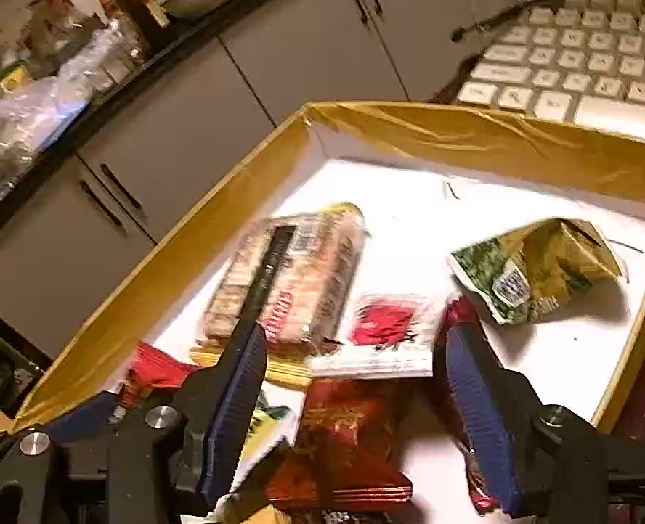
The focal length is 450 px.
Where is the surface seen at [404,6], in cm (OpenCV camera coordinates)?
(21.6, -68.4, 104.9)

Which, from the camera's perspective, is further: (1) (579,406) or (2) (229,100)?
(2) (229,100)

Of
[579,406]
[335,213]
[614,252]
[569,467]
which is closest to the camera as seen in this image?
[569,467]

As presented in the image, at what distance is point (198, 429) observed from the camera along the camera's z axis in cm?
8.2

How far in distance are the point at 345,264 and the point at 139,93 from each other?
2.540 feet

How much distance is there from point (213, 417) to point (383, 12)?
46.12 inches

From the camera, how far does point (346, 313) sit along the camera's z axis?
8.20 inches

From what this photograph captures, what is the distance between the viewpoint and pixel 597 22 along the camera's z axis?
199mm

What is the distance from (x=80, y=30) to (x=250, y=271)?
3.898 ft

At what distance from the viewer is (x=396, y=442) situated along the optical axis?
15.7 centimetres

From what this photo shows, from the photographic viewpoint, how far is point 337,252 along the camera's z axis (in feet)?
0.695

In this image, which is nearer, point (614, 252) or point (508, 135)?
point (614, 252)

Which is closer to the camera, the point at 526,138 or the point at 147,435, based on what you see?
the point at 147,435

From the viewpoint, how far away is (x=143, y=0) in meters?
0.728

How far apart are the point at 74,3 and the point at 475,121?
132.6 cm

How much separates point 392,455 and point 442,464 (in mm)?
19

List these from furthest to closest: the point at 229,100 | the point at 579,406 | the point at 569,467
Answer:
the point at 229,100 > the point at 579,406 > the point at 569,467

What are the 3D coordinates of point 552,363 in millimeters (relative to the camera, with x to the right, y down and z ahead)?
(83, 39, 147)

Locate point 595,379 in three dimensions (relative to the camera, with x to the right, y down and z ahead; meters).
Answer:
(0.095, 0.044, 0.134)

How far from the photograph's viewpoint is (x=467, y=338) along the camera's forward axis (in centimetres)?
10.5

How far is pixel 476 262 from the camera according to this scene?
0.173m

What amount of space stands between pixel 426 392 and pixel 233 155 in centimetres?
88.2

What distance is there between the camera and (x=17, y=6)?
0.923 metres
